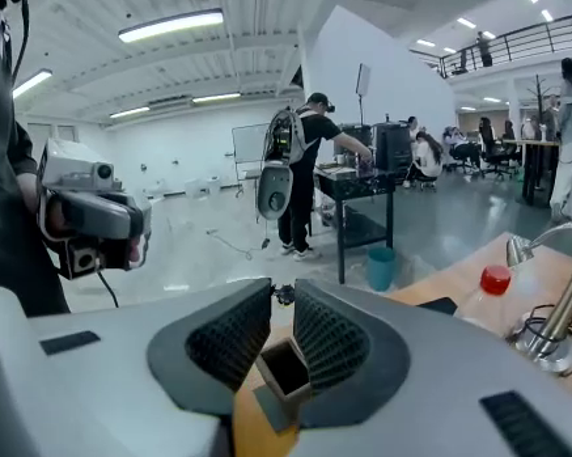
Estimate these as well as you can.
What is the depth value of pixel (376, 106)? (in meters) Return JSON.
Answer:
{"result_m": 2.69}
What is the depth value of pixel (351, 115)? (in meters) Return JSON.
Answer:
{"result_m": 2.55}
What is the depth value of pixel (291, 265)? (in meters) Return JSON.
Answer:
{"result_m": 2.05}
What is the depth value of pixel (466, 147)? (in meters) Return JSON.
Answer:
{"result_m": 2.92}
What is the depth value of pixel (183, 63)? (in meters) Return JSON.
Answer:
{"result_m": 2.55}
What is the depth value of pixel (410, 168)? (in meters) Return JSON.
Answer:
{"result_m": 2.80}
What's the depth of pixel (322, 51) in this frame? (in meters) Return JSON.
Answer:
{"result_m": 2.08}
